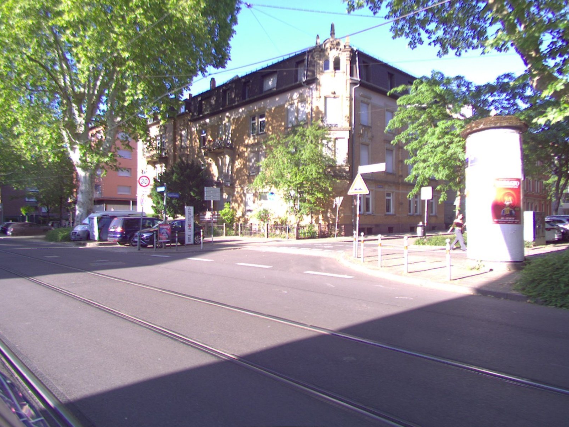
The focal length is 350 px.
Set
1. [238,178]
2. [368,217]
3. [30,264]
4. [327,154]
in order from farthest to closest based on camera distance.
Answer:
[238,178] > [368,217] > [327,154] > [30,264]

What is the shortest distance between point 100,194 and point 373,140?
4424cm

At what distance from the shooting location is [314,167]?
24.2 m

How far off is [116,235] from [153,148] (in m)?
18.4

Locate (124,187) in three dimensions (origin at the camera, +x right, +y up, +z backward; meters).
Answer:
(-25.52, 4.05, -56.99)

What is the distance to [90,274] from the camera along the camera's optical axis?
33.2 feet

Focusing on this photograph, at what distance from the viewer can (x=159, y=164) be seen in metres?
41.1

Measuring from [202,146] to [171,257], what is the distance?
25.2m

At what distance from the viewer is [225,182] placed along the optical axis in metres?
35.0

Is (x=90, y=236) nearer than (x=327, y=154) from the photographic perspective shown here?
Yes

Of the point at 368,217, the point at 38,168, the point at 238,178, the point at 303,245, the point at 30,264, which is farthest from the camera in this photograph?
the point at 38,168

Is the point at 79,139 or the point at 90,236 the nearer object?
the point at 90,236

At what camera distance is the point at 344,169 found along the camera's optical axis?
26.2 m

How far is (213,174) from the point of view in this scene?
36093mm

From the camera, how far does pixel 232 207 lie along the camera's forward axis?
3406cm

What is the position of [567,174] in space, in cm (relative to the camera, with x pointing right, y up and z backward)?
(2284, 309, -2833)

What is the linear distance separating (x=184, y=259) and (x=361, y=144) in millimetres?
18815

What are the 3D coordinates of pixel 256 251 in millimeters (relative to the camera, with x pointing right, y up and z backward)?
(-1326, -1760, -17112)

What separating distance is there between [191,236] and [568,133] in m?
28.0

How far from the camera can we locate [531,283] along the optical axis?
7017 millimetres

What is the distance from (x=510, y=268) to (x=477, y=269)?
0.77 meters

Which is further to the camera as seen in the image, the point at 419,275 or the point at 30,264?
the point at 30,264

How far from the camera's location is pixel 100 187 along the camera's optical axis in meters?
55.2
